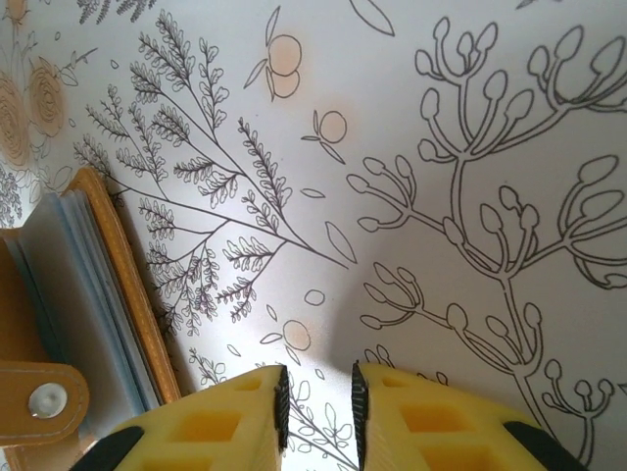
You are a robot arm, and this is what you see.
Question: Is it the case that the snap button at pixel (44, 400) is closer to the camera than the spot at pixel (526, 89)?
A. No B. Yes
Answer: A. No

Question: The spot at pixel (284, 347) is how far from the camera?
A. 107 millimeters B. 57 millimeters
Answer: A. 107 millimeters

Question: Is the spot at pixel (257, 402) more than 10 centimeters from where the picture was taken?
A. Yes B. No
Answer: B. No

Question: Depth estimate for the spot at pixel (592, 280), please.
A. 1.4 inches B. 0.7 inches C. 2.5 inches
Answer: C. 2.5 inches

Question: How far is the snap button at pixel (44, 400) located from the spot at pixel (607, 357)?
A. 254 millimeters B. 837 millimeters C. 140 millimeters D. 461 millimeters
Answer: C. 140 millimeters

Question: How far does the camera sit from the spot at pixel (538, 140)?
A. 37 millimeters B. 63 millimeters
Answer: B. 63 millimeters

